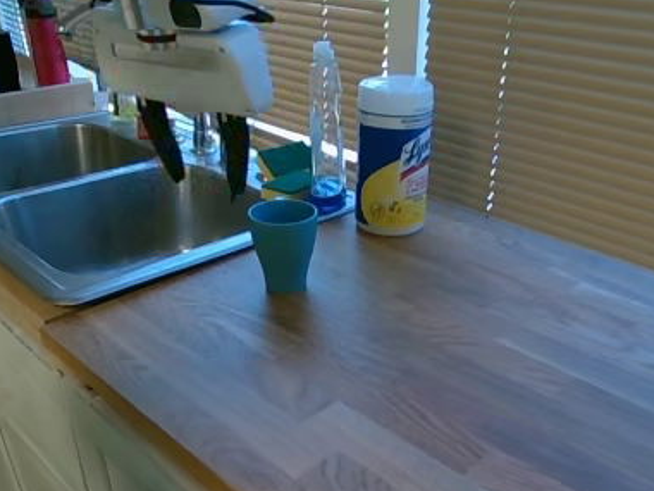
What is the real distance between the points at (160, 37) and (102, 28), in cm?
8.9
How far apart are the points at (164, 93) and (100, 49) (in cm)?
8.3
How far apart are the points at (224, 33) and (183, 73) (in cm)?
7.5
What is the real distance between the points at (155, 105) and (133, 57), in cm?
5.1
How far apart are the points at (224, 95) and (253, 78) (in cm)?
3.6
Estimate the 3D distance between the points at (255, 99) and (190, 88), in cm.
7.5
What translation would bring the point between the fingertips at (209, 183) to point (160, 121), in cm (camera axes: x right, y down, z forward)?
-4.4, -5.8, -2.8
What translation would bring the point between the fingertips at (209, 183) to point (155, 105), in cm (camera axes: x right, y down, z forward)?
-4.7, -7.0, -3.9
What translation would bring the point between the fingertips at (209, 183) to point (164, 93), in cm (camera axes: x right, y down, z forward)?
-3.0, -7.1, -7.1
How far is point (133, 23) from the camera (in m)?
0.592
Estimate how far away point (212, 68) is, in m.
0.607
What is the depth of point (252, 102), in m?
0.605
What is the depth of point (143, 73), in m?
0.659
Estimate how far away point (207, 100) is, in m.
0.633
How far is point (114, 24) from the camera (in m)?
0.643
